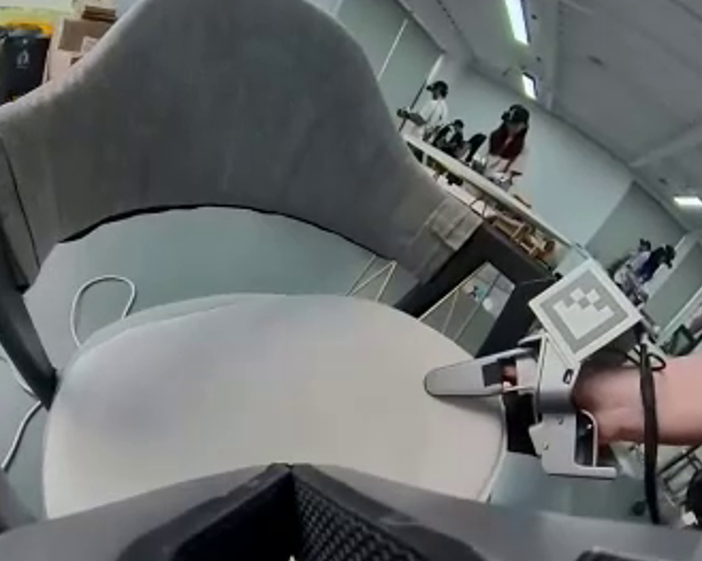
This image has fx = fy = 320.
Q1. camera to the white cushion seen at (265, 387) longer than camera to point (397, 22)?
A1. no

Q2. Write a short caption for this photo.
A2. A hand-held gripper reaches over the seat of a chair in a room where people are working in the background.

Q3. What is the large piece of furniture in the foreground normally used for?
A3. It is normally used for sitting on.

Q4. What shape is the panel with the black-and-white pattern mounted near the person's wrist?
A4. Square

